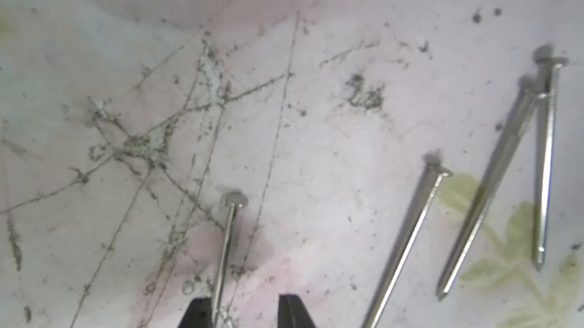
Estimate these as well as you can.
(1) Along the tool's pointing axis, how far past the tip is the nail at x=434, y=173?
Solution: About 2.8cm.
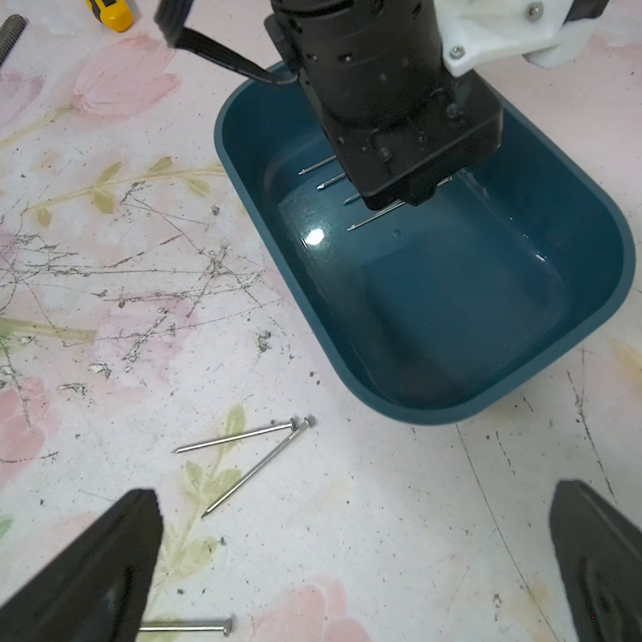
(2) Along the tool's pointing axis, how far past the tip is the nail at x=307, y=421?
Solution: About 12.5cm.
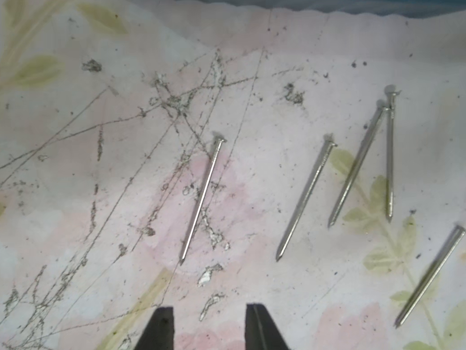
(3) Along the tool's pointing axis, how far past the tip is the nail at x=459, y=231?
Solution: About 8.9cm.
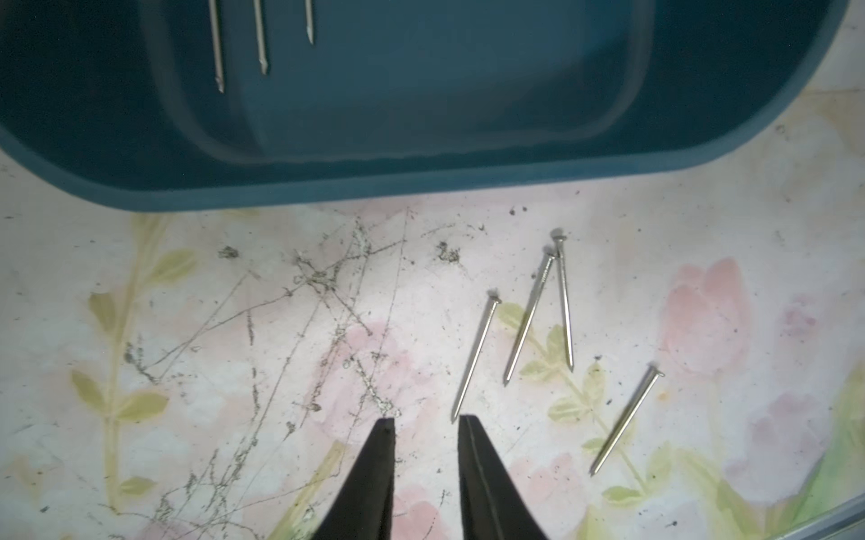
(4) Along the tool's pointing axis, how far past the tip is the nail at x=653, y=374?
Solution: About 6.8cm.
